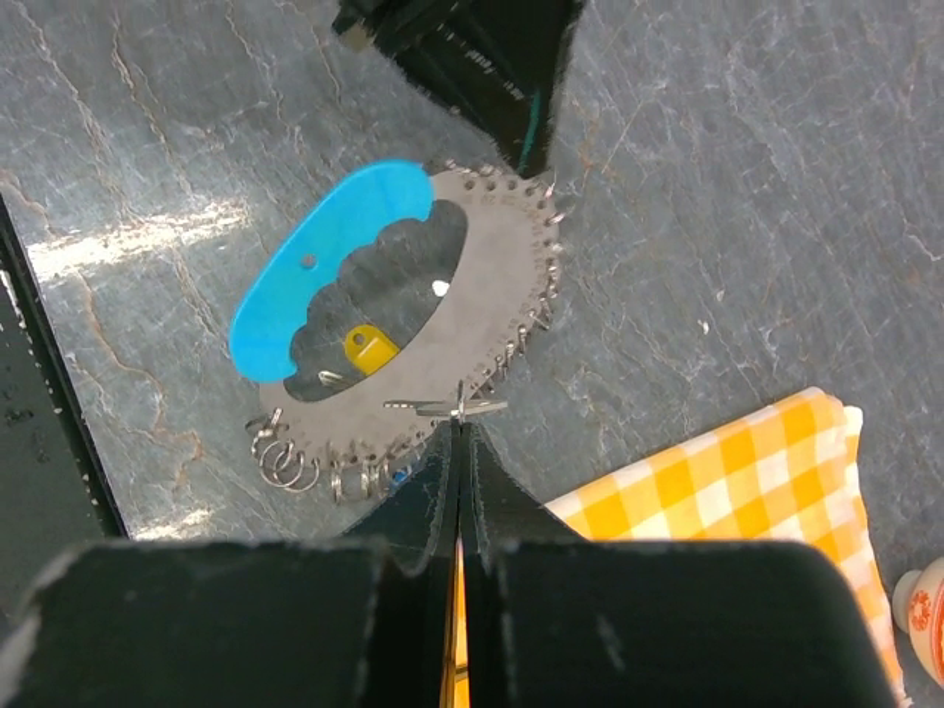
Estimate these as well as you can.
Question: What distance is the yellow tag seen at 369,347 from the camera at?
[A] 6 in
[B] 12 in
Answer: [B]

Question: Let me know the depth of the orange-and-white checked cloth seen at 775,475.
[A] 8 in
[B] 15 in
[C] 4 in
Answer: [B]

Question: How wide is the yellow tag seen at 369,347, so I know how far to open the claw? No need to be exact.
Answer: 1 in.

